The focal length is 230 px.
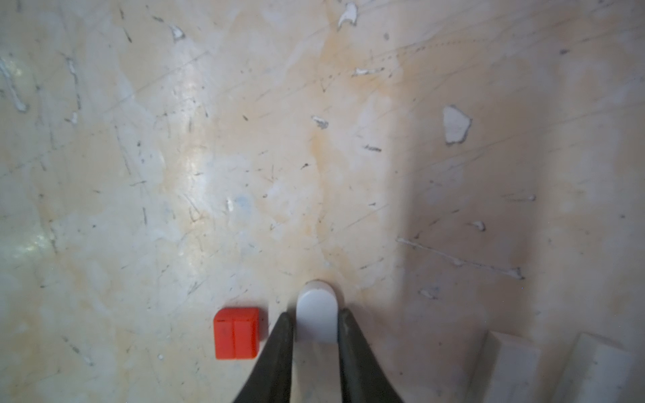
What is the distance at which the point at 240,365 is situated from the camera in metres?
0.100

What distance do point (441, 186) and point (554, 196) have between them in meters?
0.048

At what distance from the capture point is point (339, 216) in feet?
0.301

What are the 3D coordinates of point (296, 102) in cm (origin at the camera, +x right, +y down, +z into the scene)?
(-0.7, -3.2, 8.5)

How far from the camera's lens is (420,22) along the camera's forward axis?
3.25 inches

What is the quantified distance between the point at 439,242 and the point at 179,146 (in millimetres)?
110

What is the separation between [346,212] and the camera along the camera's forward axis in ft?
0.300

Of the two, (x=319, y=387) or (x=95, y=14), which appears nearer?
(x=95, y=14)

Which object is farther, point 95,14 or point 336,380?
point 336,380

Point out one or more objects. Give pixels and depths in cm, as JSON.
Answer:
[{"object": "table", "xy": [209, 139], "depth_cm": 8.6}, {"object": "small red cap", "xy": [237, 333], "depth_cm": 9.1}]

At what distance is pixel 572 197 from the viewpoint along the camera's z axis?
93 mm

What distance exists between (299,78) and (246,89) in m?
0.020

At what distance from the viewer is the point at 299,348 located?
0.325ft

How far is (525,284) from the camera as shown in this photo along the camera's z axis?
3.84 inches

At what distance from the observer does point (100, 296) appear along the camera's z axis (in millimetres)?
94

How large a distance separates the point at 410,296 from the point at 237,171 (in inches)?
3.43

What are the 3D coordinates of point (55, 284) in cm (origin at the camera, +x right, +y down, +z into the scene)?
(-10.7, 3.5, 9.3)
